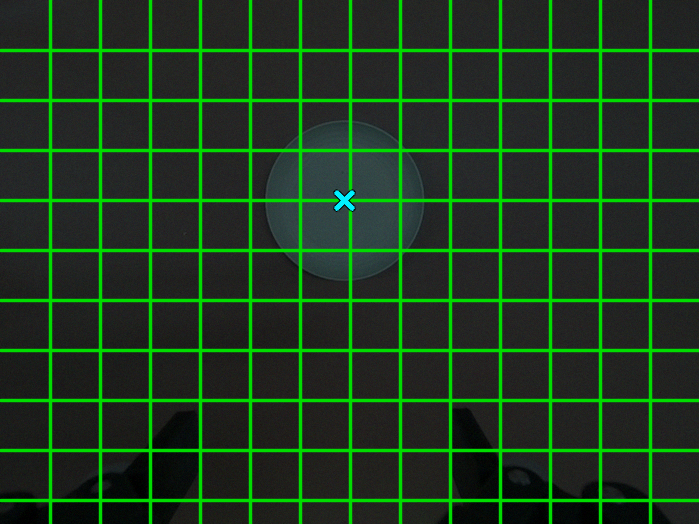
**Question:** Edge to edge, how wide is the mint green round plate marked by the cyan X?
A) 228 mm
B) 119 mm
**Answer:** A) 228 mm

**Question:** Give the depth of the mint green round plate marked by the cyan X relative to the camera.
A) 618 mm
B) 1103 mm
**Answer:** A) 618 mm

